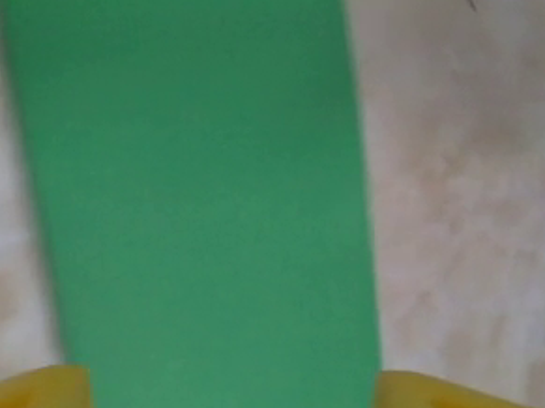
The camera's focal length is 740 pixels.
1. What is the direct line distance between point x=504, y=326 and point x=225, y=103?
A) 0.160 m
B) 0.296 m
A)
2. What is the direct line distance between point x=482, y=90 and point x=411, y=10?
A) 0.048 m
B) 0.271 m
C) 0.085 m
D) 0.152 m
A)
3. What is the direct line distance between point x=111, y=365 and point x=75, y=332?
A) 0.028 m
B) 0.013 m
B)
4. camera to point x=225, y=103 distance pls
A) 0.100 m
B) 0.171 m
B)
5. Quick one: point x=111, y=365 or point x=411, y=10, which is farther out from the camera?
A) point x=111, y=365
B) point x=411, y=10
B)
